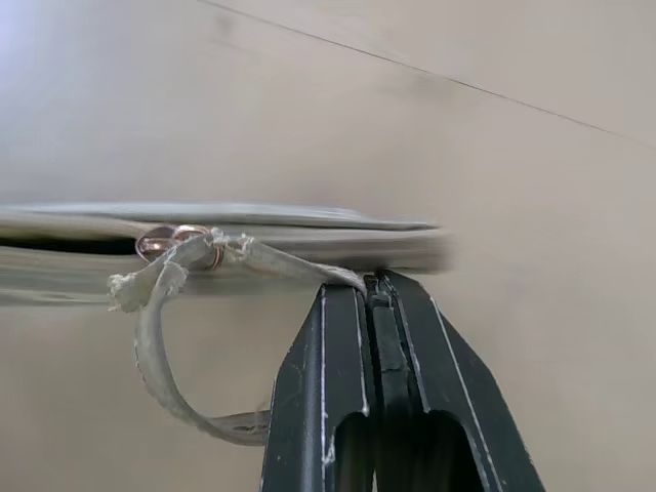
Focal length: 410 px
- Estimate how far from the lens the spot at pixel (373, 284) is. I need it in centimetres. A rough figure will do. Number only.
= 8
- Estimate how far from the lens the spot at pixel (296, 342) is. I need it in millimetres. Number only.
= 68
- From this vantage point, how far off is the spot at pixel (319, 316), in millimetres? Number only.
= 71
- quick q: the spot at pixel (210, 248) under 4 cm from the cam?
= no
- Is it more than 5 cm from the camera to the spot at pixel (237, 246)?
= yes
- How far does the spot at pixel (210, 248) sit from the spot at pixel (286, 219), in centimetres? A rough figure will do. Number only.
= 2
